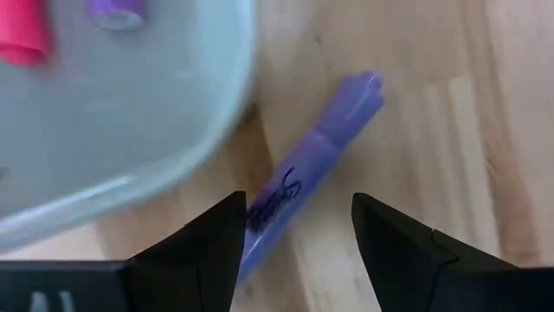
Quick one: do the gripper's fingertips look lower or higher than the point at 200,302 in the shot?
higher

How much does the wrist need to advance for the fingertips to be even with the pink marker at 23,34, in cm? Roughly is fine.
2cm

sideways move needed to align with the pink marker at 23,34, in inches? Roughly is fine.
4in left

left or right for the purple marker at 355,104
right

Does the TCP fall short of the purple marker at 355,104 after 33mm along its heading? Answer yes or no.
no

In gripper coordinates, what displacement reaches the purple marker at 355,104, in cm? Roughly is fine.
2cm right, 4cm up, 1cm forward

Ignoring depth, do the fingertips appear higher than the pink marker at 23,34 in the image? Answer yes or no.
no

